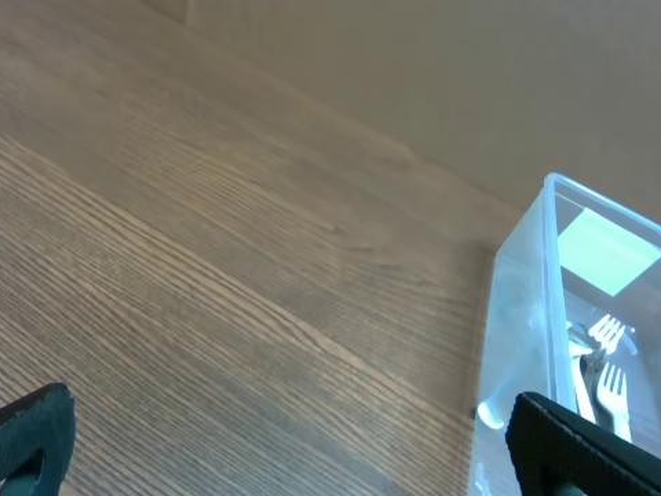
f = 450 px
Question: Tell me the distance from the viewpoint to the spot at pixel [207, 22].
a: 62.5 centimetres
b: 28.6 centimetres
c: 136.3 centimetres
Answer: a: 62.5 centimetres

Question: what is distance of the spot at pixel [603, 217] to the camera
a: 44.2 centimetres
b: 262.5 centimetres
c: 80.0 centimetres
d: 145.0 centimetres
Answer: a: 44.2 centimetres

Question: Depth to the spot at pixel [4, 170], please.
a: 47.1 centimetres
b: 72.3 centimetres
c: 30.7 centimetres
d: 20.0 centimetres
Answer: c: 30.7 centimetres

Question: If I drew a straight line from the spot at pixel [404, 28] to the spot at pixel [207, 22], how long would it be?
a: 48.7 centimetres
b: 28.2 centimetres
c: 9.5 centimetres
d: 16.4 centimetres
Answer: b: 28.2 centimetres

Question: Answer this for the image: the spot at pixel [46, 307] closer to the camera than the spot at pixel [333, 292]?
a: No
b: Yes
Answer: b: Yes

